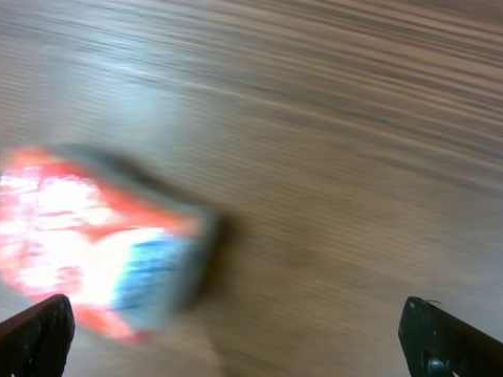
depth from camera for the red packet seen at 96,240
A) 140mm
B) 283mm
A) 140mm

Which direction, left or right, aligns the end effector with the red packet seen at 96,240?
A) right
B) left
B) left

